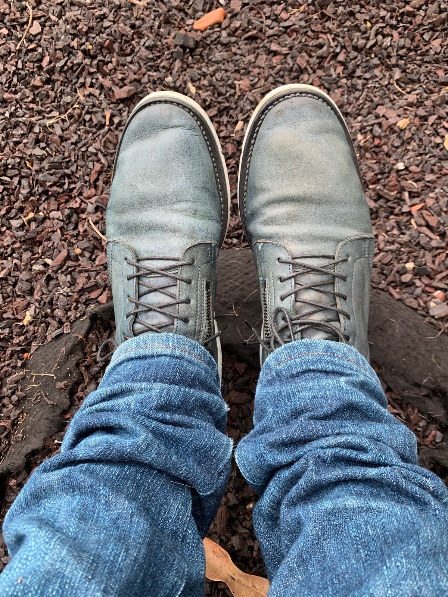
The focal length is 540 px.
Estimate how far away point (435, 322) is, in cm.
47.7
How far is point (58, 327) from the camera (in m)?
0.492
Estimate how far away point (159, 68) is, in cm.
50.9
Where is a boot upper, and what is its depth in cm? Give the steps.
Pixel: (307, 217)
Edges: (291, 86), (331, 339)
Apparent size = sqrt((331 - 291)^2 + (339 - 86)^2) = 256 px
True size ≈ 22.3 cm
Distance from the camera = focal length * true size / apparent size = 540 * 22.3 / 256 = 47.0 cm
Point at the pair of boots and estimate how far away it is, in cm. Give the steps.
Pixel: (273, 218)
Edges: (108, 203), (373, 241)
Apparent size = sqrt((373 - 108)^2 + (241 - 203)^2) = 268 px
True size ≈ 23.3 cm
Distance from the camera = focal length * true size / apparent size = 540 * 23.3 / 268 = 46.9 cm
